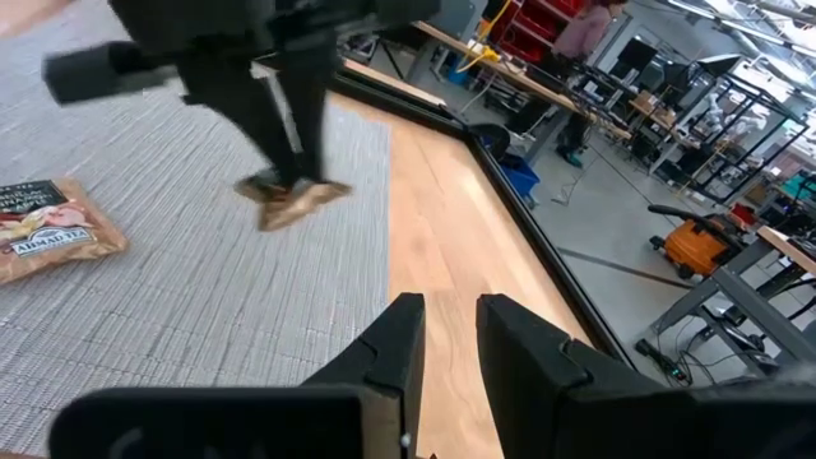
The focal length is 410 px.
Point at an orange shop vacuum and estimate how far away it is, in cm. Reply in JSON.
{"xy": [704, 242], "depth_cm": 331.3}
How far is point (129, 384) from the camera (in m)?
0.200
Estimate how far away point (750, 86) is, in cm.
437.9
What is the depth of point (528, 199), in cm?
308.9
